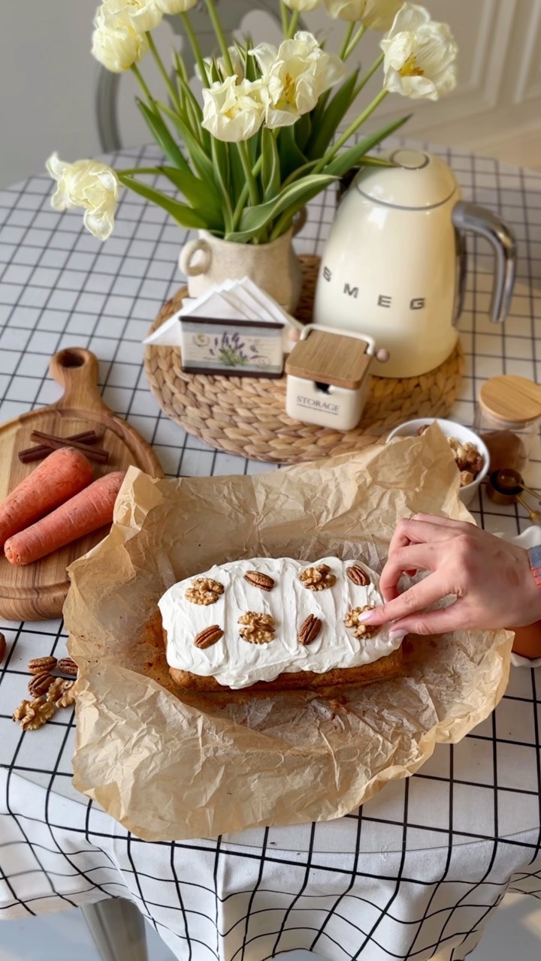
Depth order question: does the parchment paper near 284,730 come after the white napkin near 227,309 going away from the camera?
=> No
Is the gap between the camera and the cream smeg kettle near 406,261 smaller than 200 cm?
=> Yes
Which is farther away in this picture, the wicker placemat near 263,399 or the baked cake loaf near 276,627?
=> The wicker placemat lies farther out.
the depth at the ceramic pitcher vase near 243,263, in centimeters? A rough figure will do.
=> Looks like 143 cm.
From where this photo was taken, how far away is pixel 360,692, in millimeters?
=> 1213 mm or so.
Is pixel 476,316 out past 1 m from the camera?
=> Yes
